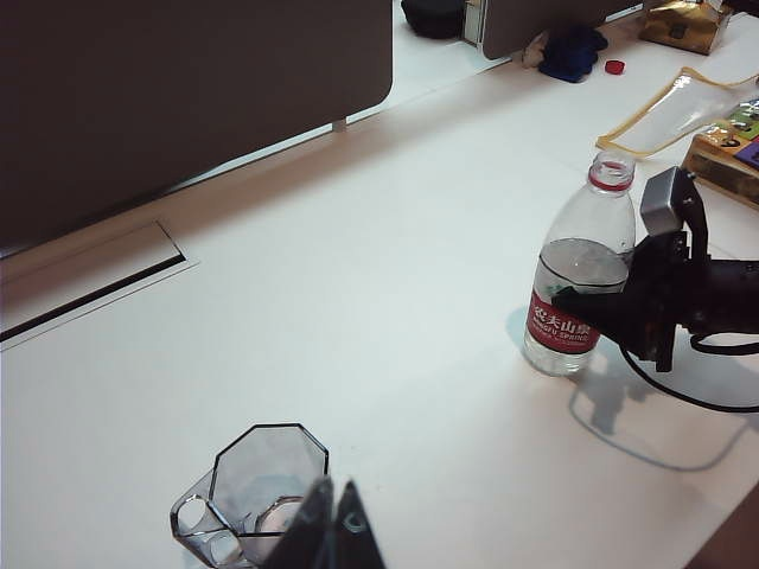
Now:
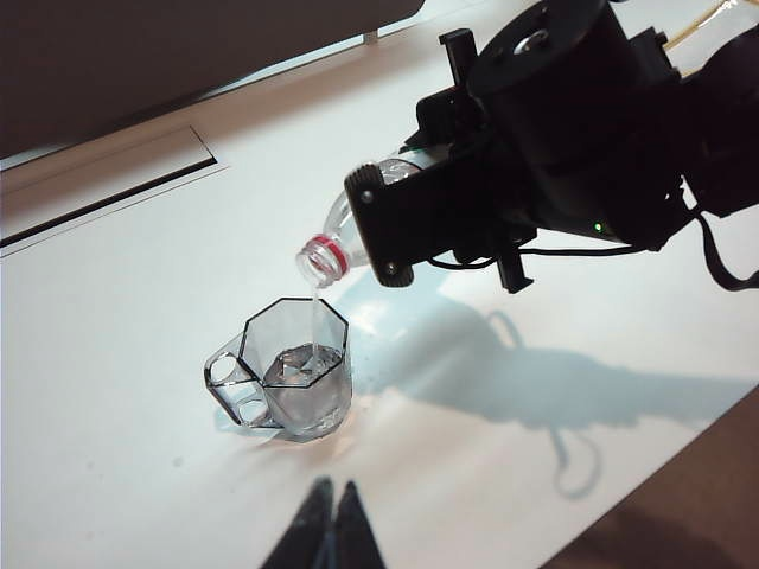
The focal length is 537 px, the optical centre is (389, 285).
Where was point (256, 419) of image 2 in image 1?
[230, 556]
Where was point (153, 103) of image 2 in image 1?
[119, 200]
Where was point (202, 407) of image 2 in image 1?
[169, 544]
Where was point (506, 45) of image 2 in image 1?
moved
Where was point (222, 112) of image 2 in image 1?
[190, 205]
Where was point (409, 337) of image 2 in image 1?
[393, 447]
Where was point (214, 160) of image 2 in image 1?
[182, 257]
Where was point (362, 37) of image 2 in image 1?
[331, 125]
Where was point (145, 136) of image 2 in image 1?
[110, 234]
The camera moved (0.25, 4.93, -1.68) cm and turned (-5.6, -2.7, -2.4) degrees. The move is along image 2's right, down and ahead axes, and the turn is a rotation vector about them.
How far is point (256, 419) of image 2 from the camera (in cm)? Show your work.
In image 1: (230, 556)
Lens distortion: small
With the camera's turn undone = (230, 556) rotated by (5.6, 2.7, 2.4) degrees = (254, 484)
Disparity in y = 484 - 419 = 65 px
Pixels from centre = 484 - 285 = 199 px
Depth = (focal length * move down - pixels from centre * move ahead) / disparity = (537 * 4.93 - 199 * (-1.68)) / 65 = (2647.41 - (-334.32)) / 65 = 2981.73 / 65 = 45.9 cm
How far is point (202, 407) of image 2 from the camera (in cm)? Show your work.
In image 1: (169, 544)
Lens distortion: small
With the camera's turn undone = (169, 544) rotated by (5.6, 2.7, 2.4) degrees = (197, 470)
Disparity in y = 470 - 407 = 63 px
Pixels from centre = 470 - 285 = 185 px
Depth = (focal length * move down - pixels from centre * move ahead) / disparity = (537 * 4.93 - 185 * (-1.68)) / 63 = (2647.41 - (-310.8)) / 63 = 2958.21 / 63 = 47.0 cm
